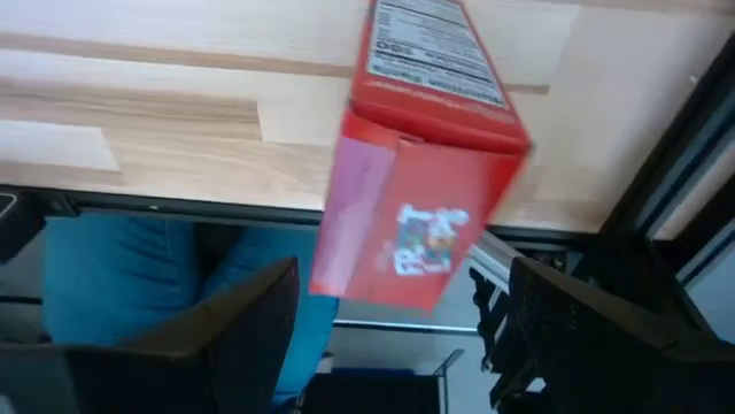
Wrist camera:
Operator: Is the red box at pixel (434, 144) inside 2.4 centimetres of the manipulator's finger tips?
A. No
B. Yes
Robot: A
